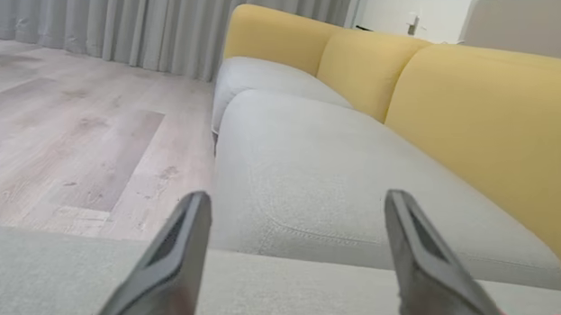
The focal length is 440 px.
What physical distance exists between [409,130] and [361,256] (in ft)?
3.082

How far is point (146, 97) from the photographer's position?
256.9 cm

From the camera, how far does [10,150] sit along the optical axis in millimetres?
1420

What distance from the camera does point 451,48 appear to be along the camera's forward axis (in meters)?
1.443

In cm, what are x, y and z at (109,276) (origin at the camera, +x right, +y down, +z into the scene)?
(-13.2, 9.3, 34.1)

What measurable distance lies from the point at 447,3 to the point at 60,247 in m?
2.022

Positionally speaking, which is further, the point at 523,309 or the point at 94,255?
the point at 523,309

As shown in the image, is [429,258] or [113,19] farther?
[113,19]

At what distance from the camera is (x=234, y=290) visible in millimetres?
359

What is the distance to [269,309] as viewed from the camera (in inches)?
13.37

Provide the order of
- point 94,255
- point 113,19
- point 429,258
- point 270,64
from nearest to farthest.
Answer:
point 429,258 < point 94,255 < point 270,64 < point 113,19

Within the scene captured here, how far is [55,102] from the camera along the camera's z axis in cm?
203.7

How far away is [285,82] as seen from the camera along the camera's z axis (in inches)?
76.32

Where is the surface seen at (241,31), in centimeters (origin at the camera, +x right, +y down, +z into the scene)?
(-23.6, -77.5, 273.7)

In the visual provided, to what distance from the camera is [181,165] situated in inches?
64.53

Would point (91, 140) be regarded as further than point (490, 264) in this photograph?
Yes

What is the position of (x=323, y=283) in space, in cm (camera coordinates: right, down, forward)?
(4.0, 11.6, 40.3)

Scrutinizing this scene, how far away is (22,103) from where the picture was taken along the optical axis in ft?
6.310

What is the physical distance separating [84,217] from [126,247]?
82.0cm

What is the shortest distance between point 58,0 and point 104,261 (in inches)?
136.81

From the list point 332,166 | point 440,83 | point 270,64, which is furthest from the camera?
point 270,64

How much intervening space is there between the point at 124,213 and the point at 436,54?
1106mm

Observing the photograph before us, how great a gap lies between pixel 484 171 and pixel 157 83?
7.922ft
